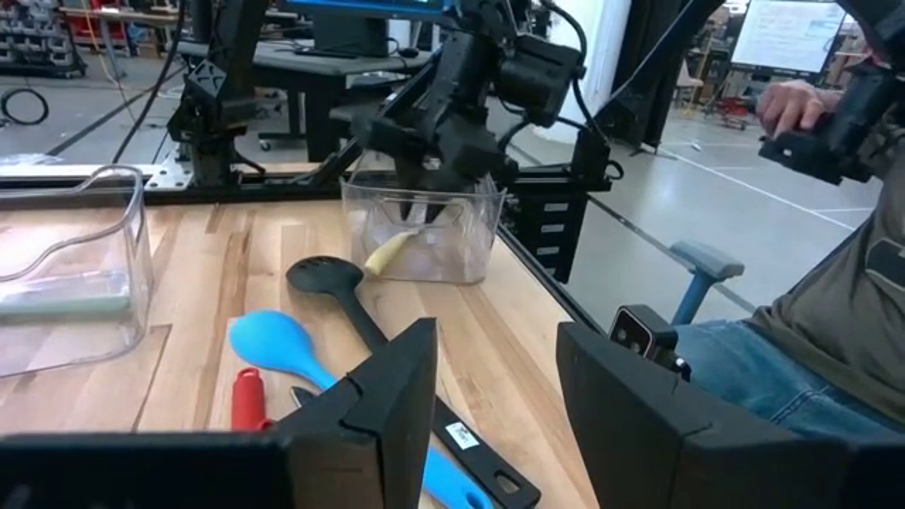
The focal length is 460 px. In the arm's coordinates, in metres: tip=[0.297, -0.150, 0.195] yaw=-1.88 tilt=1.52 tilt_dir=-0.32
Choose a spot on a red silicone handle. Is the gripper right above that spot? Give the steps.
Red silicone handle: at (249, 409)
Where the gripper would land: below the image
Gap right in the image ≈ -0.128 m
Gap up in the image ≈ 0.149 m
Image right, in the arm's axes = (cos(yaw), sin(yaw)) = (cos(-1.88), sin(-1.88)) = (-0.304, -0.953)
Image up, in the arm's axes = (-sin(yaw), cos(yaw)) = (0.953, -0.304)
Move = gap right * image right + gap up * image up = -0.128 * (-0.304, -0.953) + 0.149 * (0.953, -0.304) = (0.181, 0.077) m
New position = tip + move = (0.297, -0.150) + (0.181, 0.077) = (0.478, -0.073) m
Length of the move = sqrt(0.181^2 + 0.077^2) = 0.197 m
Lined up (within 0.02 m)? 0.197 >= 0.02, so no
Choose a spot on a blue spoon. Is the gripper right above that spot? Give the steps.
Blue spoon: at (269, 338)
Where the gripper would land: below the image
Gap right in the image ≈ -0.147 m
Gap up in the image ≈ 0.234 m
Image right, in the arm's axes = (cos(yaw), sin(yaw)) = (cos(-1.88), sin(-1.88)) = (-0.304, -0.953)
Image up, in the arm's axes = (-sin(yaw), cos(yaw)) = (0.953, -0.304)
Move = gap right * image right + gap up * image up = -0.147 * (-0.304, -0.953) + 0.234 * (0.953, -0.304) = (0.268, 0.069) m
New position = tip + move = (0.297, -0.150) + (0.268, 0.069) = (0.565, -0.081) m
Length of the move = sqrt(0.268^2 + 0.069^2) = 0.277 m
Lined up (within 0.02 m)? 0.277 >= 0.02, so no
